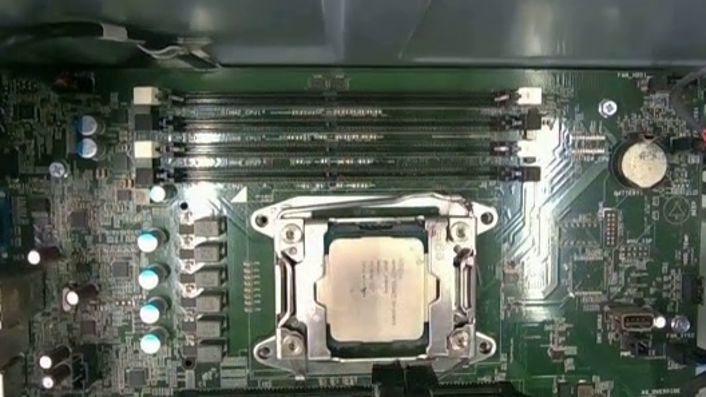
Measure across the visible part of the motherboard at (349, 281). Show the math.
Physical span: about 28.3 cm
Opposite edges: (38, 284), (699, 278)
Span in pixels = sqrt((699 - 38)^2 + (284 - 278)^2) = 661 px
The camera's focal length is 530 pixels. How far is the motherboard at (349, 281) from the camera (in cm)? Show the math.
Distance = focal length * physical span / span in pixels = 530 * 28.3 / 661 = 22.7 cm
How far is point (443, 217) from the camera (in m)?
0.220
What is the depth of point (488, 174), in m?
0.224
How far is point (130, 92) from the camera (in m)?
0.217
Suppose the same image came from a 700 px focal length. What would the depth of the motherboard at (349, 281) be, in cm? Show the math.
Distance = focal length * physical span / span in pixels = 700 * 28.3 / 661 = 30.0 cm
